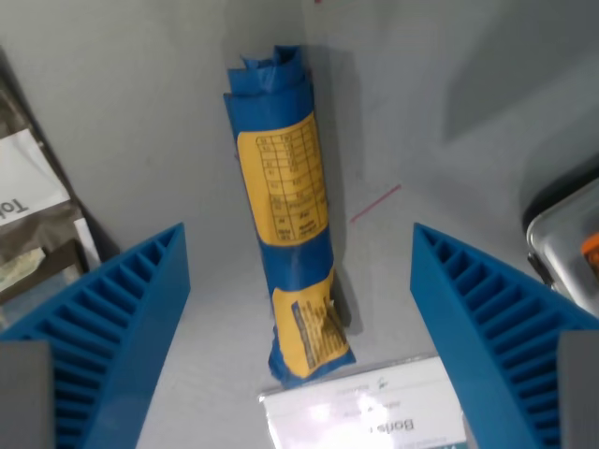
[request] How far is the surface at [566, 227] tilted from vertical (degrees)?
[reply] Around 69°.
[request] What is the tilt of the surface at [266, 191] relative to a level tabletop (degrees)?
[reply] Around 27°.
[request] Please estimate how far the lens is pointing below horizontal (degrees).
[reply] Around 66°.
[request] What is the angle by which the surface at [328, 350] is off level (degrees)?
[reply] Around 28°.
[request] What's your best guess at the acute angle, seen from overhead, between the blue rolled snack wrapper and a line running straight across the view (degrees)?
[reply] Around 80°.
